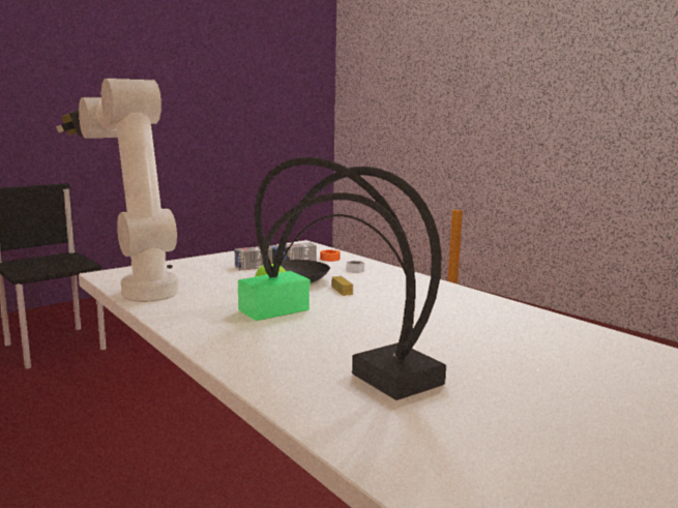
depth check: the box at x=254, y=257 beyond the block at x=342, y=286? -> yes
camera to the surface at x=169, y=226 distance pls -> 43.6 inches
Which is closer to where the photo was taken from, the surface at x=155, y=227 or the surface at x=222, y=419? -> the surface at x=155, y=227
